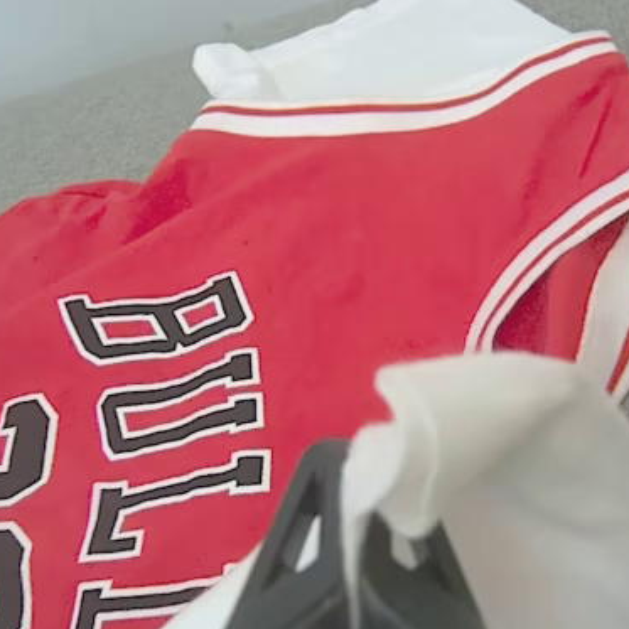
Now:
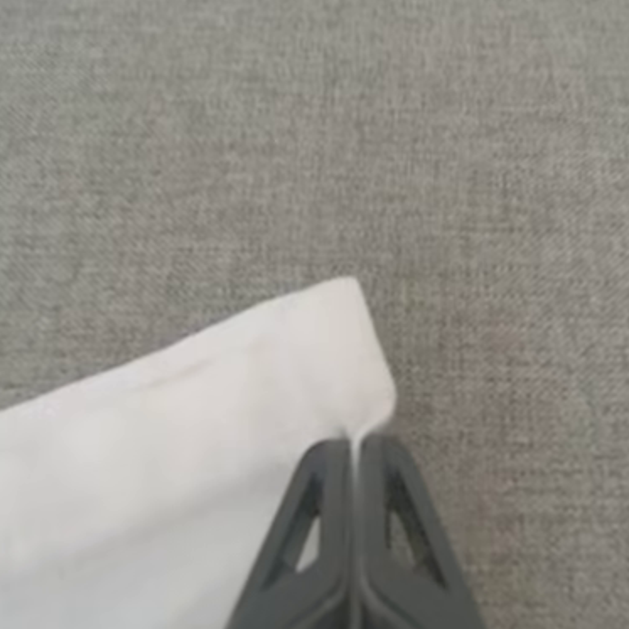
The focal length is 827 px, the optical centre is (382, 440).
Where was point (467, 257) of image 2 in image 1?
out of view
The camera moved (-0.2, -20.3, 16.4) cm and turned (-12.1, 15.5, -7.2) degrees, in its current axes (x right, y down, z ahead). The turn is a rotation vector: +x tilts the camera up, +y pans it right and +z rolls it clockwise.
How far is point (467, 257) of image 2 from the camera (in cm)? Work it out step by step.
In image 1: out of view, so can't triangulate
Depth by eye: about 11.8 cm
